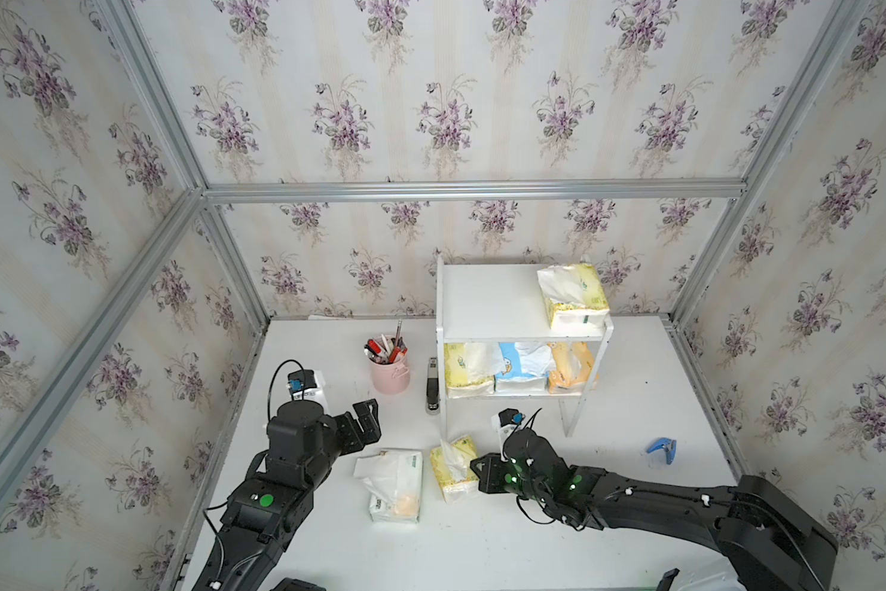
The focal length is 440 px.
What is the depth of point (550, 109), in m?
0.87
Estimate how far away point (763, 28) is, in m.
0.77
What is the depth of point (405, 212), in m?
1.03
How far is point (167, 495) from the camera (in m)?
0.86
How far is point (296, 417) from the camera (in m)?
0.54
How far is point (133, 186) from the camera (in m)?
0.77
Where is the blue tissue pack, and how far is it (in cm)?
(513, 378), 83.5 cm
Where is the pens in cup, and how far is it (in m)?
(384, 351), 1.023 m
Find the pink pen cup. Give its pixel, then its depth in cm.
(389, 378), 100.9 cm
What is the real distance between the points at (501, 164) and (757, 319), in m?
0.67
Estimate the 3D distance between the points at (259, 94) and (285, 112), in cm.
5.1
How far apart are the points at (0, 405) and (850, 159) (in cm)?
133.3
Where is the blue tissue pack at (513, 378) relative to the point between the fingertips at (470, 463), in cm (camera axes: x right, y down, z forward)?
8.3, -16.5, -1.2
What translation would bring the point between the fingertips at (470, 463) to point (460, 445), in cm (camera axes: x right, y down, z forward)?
-1.8, -2.9, 3.7
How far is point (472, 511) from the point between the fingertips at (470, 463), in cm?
10.7
